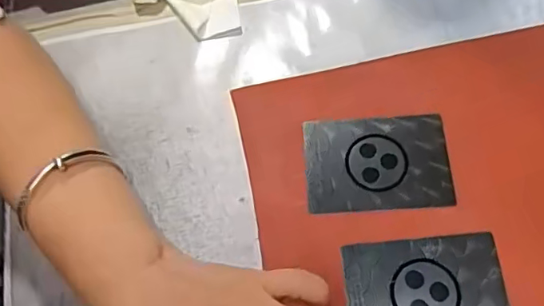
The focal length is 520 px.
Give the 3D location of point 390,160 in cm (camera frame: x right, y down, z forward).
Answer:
(7.2, 0.5, 31.4)

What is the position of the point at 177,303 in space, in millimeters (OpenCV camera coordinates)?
(-46, 73, 255)

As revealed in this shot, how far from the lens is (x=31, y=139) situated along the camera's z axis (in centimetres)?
29.7

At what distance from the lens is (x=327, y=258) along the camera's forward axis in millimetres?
289

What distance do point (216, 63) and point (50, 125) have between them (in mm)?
116

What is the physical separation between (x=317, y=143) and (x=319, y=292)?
0.099 metres

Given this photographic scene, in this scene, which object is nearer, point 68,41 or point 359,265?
point 359,265

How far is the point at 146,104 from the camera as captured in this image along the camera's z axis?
356 millimetres

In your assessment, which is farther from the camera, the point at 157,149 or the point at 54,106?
the point at 157,149

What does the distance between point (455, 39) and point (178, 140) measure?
201 mm

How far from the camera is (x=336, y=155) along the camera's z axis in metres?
0.316

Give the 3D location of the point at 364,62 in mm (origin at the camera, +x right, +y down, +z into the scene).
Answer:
(63, -61, 352)

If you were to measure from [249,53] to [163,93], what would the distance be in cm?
6.5

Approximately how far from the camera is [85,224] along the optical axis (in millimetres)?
271

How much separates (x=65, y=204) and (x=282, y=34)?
185 mm

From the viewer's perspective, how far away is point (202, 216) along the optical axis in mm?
319

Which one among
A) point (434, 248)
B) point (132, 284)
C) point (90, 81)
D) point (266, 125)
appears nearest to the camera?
point (132, 284)

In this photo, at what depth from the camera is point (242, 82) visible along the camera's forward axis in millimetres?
357

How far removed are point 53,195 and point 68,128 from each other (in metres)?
0.050

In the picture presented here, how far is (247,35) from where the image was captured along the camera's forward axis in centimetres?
37.5

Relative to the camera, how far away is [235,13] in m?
0.380

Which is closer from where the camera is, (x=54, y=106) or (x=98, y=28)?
(x=54, y=106)

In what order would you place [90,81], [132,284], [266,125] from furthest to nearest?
[90,81] → [266,125] → [132,284]
